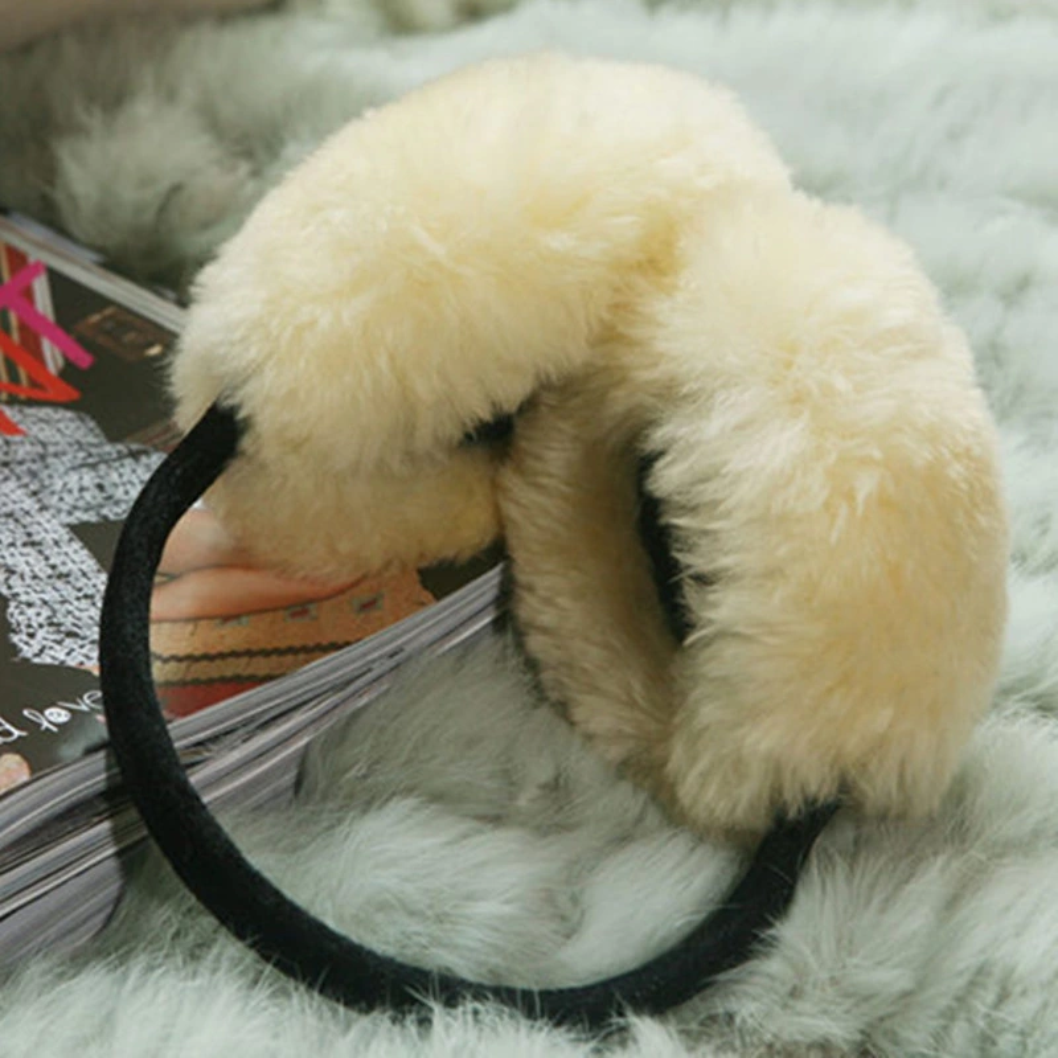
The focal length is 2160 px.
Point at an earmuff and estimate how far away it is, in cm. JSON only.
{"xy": [610, 439], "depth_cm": 37.9}
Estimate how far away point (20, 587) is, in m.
0.381
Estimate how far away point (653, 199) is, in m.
0.362
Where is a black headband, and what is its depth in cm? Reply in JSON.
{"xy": [290, 918], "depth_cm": 33.0}
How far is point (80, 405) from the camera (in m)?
0.437
